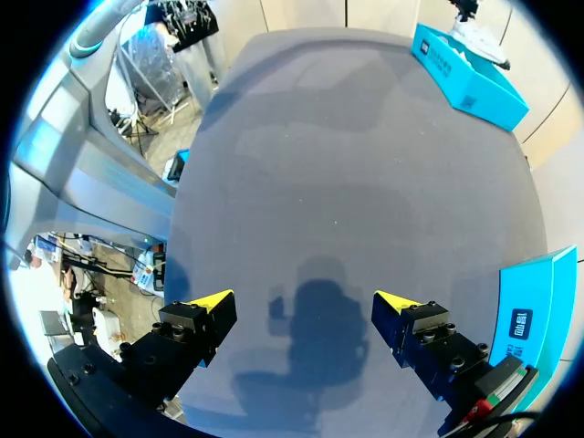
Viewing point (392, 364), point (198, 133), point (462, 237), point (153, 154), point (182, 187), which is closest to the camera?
point (392, 364)

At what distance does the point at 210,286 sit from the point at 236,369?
0.145 meters

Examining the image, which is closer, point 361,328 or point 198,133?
point 361,328

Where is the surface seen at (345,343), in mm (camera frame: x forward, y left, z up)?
(231, -58, -169)

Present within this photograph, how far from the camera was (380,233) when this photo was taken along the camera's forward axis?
266 millimetres

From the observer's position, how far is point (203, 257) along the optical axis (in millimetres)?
285

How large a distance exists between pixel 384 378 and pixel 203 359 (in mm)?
284

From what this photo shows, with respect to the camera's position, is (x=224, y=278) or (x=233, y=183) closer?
(x=224, y=278)

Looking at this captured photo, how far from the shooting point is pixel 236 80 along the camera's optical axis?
0.409 meters

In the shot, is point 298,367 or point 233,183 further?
point 233,183

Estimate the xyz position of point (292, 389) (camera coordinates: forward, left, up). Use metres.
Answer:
(0.216, 0.019, -0.256)

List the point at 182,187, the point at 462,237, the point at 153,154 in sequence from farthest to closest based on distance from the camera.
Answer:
the point at 153,154 > the point at 182,187 > the point at 462,237

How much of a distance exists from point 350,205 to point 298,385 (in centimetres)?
29.2

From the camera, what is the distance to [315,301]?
252mm

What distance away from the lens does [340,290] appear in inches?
9.92

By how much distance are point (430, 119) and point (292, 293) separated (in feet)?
1.473

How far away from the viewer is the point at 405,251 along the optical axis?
255 millimetres

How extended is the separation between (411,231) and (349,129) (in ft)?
0.693

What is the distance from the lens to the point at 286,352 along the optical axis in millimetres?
235

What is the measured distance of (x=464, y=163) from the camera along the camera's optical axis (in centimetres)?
27.9

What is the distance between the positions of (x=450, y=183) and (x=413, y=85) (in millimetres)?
305

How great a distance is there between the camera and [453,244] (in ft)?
0.810

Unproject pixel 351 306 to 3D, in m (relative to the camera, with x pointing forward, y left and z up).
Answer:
(0.245, -0.065, -0.114)
